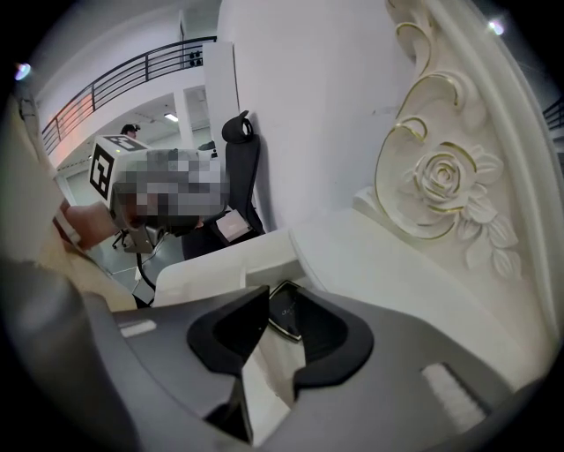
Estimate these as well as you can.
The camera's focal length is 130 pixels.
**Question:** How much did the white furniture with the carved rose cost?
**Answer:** The photo doesn't show a price, so I can't tell what it cost.

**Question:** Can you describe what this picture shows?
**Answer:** A gripper with black fingertips is at a piece of white furniture with a carved, gold-trimmed rose, with a black chair and a second device bearing square black-and-white markers in the background.

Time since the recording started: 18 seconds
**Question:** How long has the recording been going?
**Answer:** 18 seconds

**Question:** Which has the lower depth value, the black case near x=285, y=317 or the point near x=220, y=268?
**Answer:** the black case

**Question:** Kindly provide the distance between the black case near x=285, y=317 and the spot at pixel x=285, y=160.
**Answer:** 49 cm

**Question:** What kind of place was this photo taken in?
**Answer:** It was taken indoors, in a bright room with white walls and a railed upper level.

